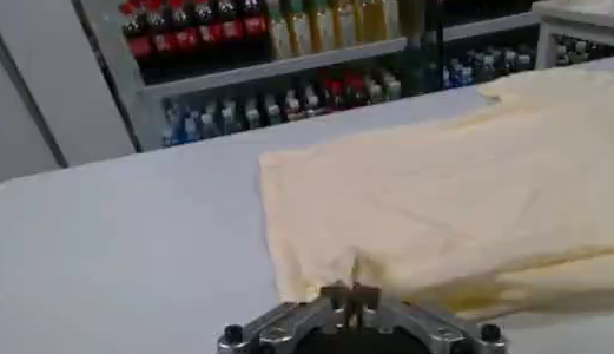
The range from the camera to the spot at pixel x=488, y=103 is 53.0 cm.
From the lens, the spot at pixel x=477, y=14 is about 128.3 cm away.
The z-distance from the camera to the spot at pixel x=100, y=94 is 188.2 cm.
From the viewpoint of this photo, the spot at pixel x=305, y=248 is 32.1 cm away.
The spot at pixel x=105, y=15 has a depth from the camera of 118.4 cm.
The camera sees the spot at pixel x=348, y=249 at a depth of 30.1 cm.
The estimated distance from the spot at pixel x=477, y=14 to the spot at pixel x=348, y=249 is 126.7 cm.
The distance from the camera to the spot at pixel x=427, y=271 is 24.9 cm.
